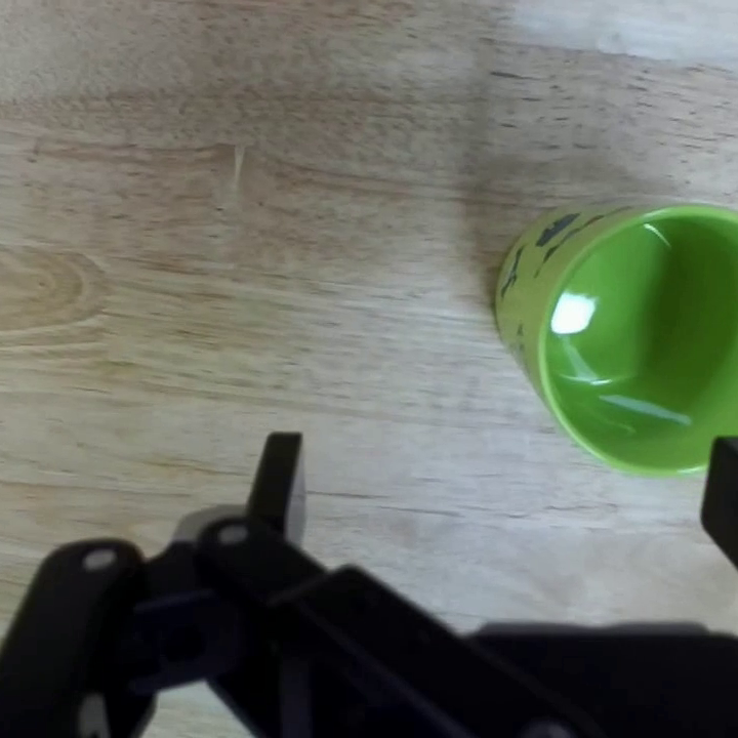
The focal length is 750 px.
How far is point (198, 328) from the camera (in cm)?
32.8
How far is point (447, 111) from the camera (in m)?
0.304
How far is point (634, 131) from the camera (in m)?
0.305
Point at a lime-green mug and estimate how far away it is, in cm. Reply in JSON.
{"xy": [658, 316], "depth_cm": 31.4}
